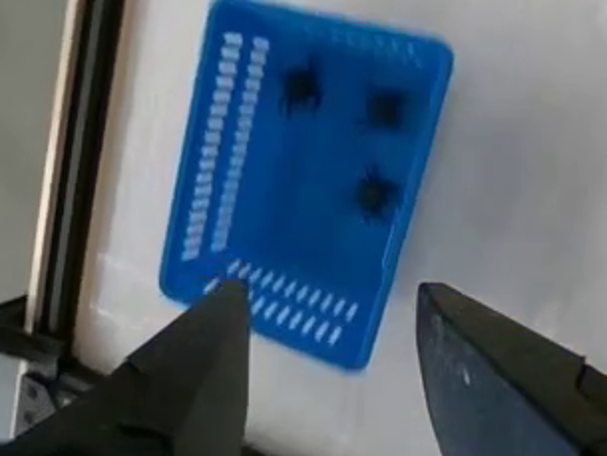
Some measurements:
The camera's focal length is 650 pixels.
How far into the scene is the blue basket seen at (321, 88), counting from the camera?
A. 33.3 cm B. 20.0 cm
A

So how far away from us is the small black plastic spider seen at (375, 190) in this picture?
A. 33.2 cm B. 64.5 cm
A

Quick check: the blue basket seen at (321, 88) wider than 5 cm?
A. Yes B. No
A

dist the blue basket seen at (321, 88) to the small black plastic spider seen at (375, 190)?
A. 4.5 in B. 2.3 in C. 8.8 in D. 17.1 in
B

